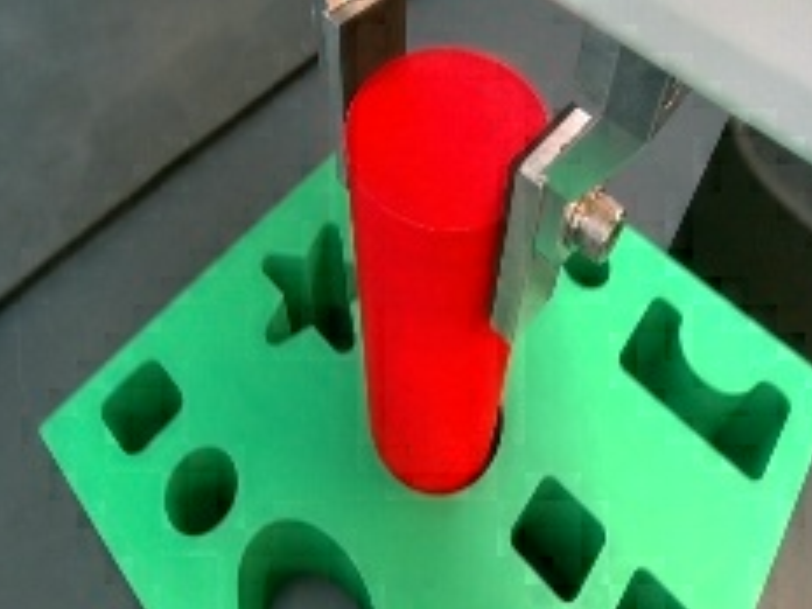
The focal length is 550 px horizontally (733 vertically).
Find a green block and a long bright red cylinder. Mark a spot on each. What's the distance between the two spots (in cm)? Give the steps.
Green block: at (586, 607), depth ≈ 18.2 cm
Long bright red cylinder: at (432, 145), depth ≈ 12.7 cm
Gap across the image ≈ 11.5 cm
Depth gap = 18.2 - 12.7 = 5.5 cm
Straight-line distance = sqrt(gap across the image^2 + depth gap^2) = sqrt(11.5^2 + 5.5^2) = 12.7 cm
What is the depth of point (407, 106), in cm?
13.2
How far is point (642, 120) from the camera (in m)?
0.098
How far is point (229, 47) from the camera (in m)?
0.362
